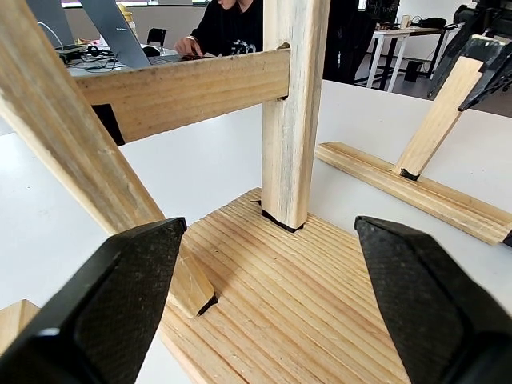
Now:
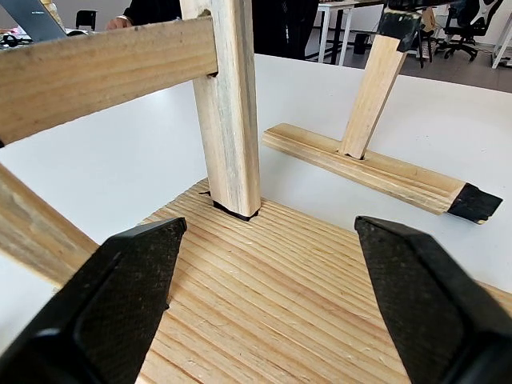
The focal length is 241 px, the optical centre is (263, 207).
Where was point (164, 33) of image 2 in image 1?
[251, 62]
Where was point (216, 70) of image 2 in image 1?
[286, 94]
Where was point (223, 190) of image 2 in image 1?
[274, 201]
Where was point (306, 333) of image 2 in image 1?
[346, 350]
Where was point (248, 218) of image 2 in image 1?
[294, 230]
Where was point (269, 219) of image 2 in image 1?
[313, 234]
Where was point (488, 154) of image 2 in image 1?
out of view
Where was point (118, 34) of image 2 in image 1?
[218, 61]
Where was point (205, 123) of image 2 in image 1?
[267, 139]
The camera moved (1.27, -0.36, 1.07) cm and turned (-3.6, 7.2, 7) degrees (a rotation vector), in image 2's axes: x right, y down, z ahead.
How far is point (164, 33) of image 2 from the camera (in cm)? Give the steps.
Same point in image 1: (251, 62)
Lens distortion: small
Corrected for the turn = (251, 62) rotated by (3.6, -7.2, -7) degrees = (199, 42)
Shift in x = 199 − 164 = 35 px
Pixels from centre = 199 − 263 = -64 px
Depth = (focal length × move right − pixels from centre × move ahead) ÷ shift = (241 × 1.27 − (-64) × 1.07) ÷ 35 = (306.07 − (-68.48)) ÷ 35 = 374.55 ÷ 35 = 10.7 cm
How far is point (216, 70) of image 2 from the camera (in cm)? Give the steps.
Same point in image 1: (286, 94)
Lens distortion: small
Corrected for the turn = (286, 94) rotated by (3.6, -7.2, -7) degrees = (241, 75)
Shift in x = 241 − 216 = 25 px
Pixels from centre = 241 − 263 = -22 px
Depth = (focal length × move right − pixels from centre × move ahead) ÷ shift = (241 × 1.27 − (-22) × 1.07) ÷ 25 = (306.07 − (-23.54)) ÷ 25 = 329.61 ÷ 25 = 13.2 cm
